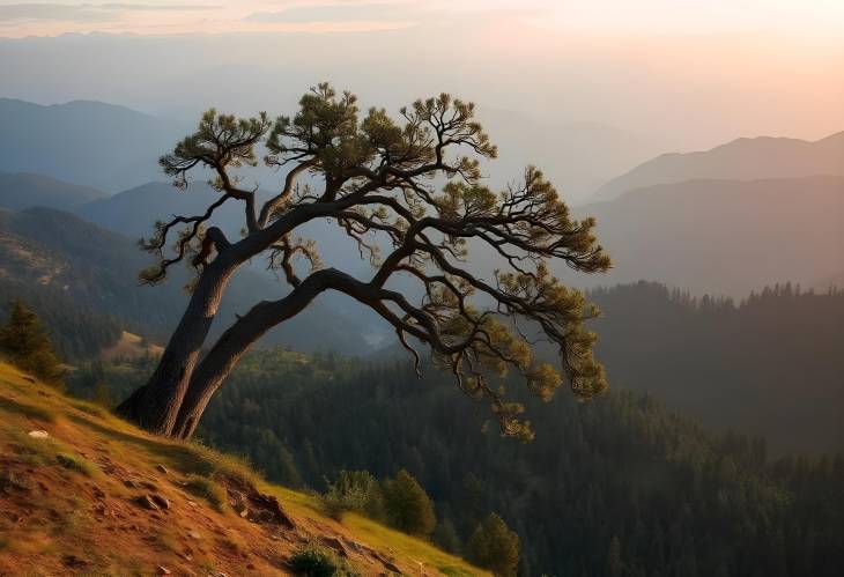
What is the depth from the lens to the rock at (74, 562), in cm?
966.8
